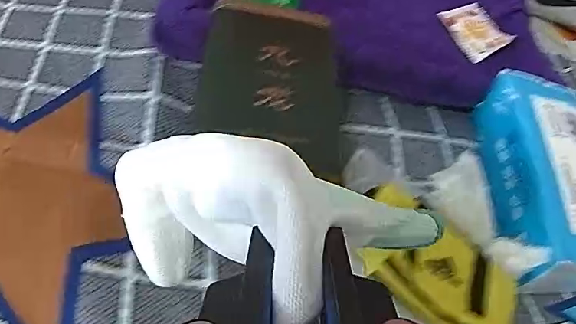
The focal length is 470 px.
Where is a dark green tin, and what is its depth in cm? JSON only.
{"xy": [274, 80], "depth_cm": 25.0}
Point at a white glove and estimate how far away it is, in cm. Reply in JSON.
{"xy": [241, 196], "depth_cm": 11.3}
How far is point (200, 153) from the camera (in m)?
0.127
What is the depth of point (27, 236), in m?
0.216
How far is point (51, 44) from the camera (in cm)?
30.0
